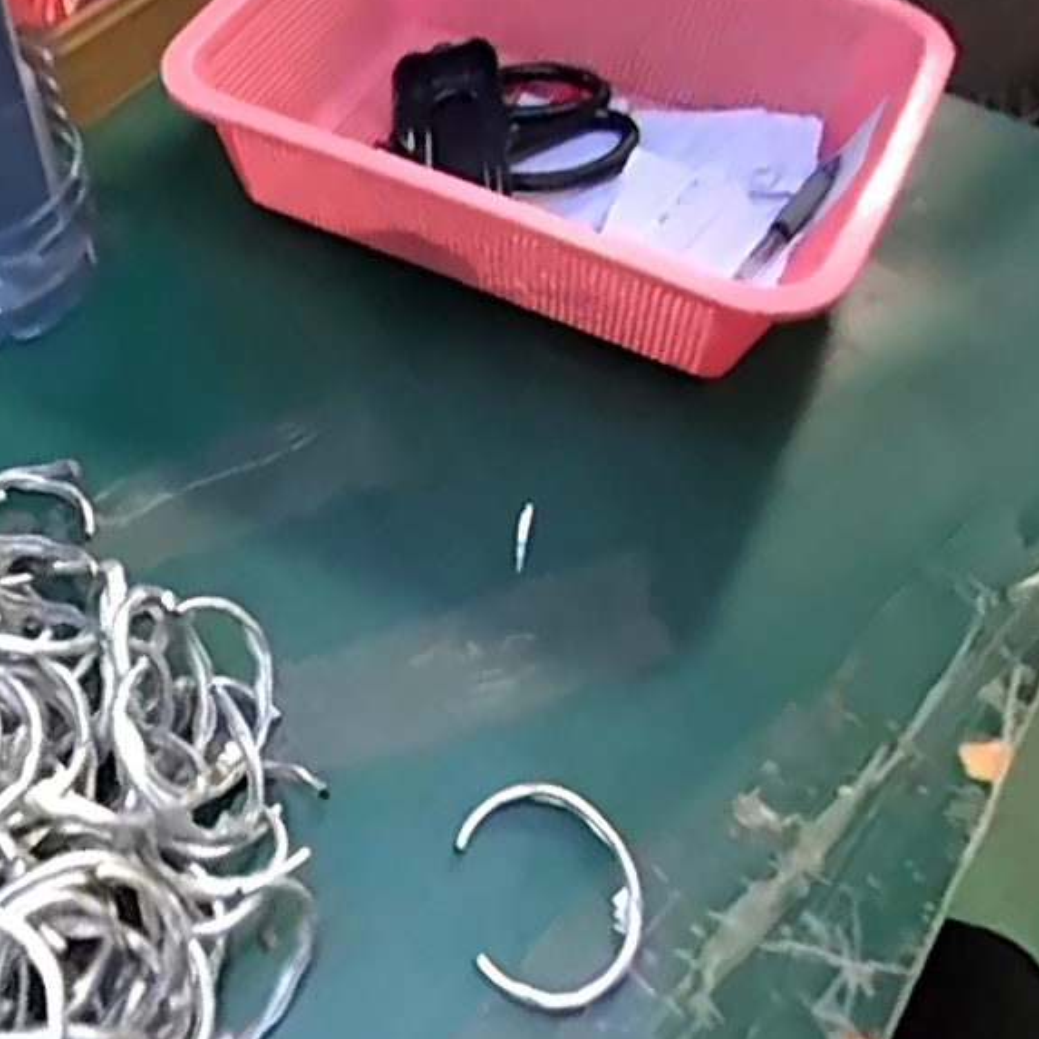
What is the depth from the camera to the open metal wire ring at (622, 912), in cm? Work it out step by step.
Opposite edges: (551, 783), (552, 1014)
Physical size parallel to the image plane ~ 7.2 cm
Size in the image = sqrt((552 - 551)**2 + (1014 - 783)**2) = 231 px
Focal length ~ 1170 px
Depth = focal length * physical size / size in the image = 1170 * 7.2 / 231 = 36.5 cm
